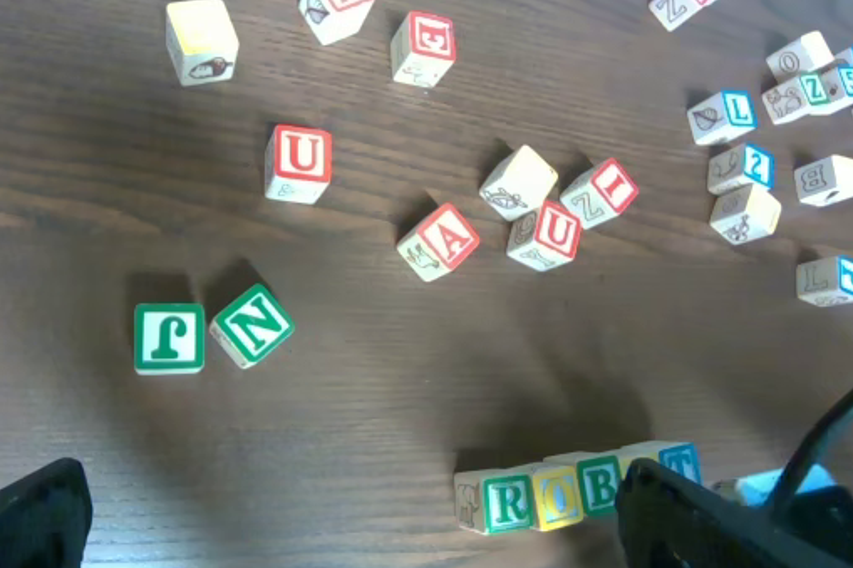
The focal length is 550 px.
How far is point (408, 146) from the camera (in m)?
0.346
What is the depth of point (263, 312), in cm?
26.4
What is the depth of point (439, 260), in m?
0.304
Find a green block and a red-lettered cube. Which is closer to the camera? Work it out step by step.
Green block: at (168, 324), depth ≈ 24.9 cm
Red-lettered cube: at (299, 158), depth ≈ 28.7 cm
Compare the depths: 24.9 < 28.7
Answer: green block
